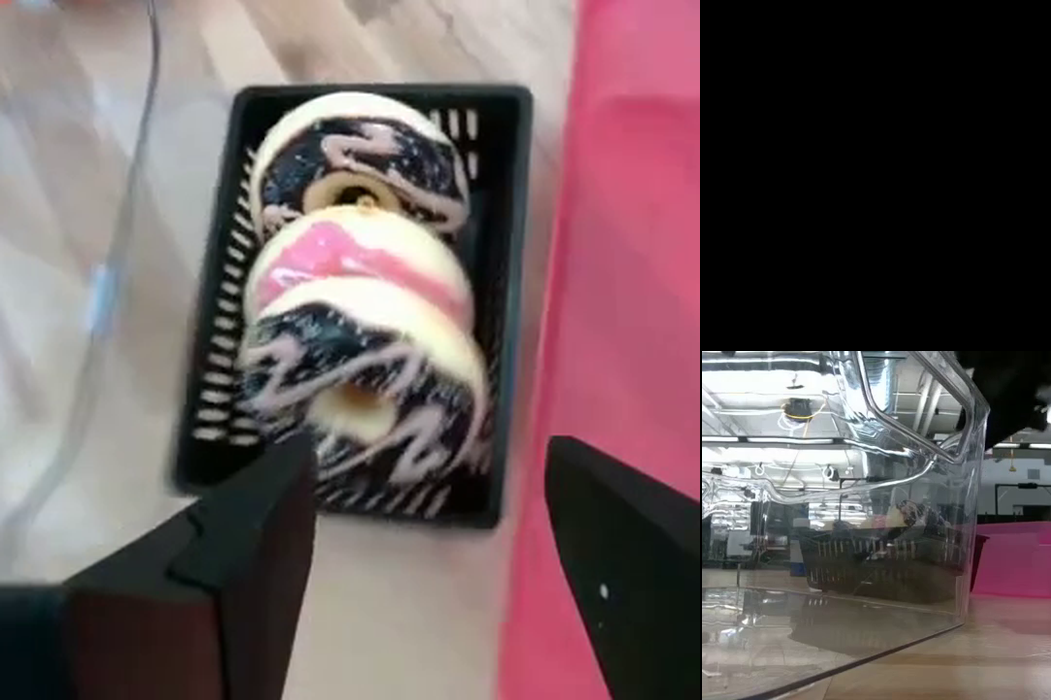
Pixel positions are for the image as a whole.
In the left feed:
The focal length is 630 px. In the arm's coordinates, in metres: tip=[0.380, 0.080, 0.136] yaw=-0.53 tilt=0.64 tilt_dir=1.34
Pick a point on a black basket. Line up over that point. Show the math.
Black basket: at (500, 292)
Where the gripper would land: (472, 483)
Offset right in the picture ~ 0.011 m
Offset up in the picture ~ 0.062 m
Picture right, in the arm's axes = (cos(yaw), sin(yaw)) = (cos(-0.53), sin(-0.53)) = (0.863, -0.506)
Picture up, in the arm's axes = (-sin(yaw), cos(yaw)) = (0.506, 0.863)
Move = offset right * picture right + offset up * picture up = 0.011 * (0.863, -0.506) + 0.062 * (0.506, 0.863) = (0.041, 0.048) m
Goal = tip + move = (0.380, 0.080) + (0.041, 0.048) = (0.421, 0.128) m
Length of the move = sqrt(0.041**2 + 0.048**2) = 0.063 m
Lined up before moving (within 0.02 m)? 0.063 >= 0.02, so no
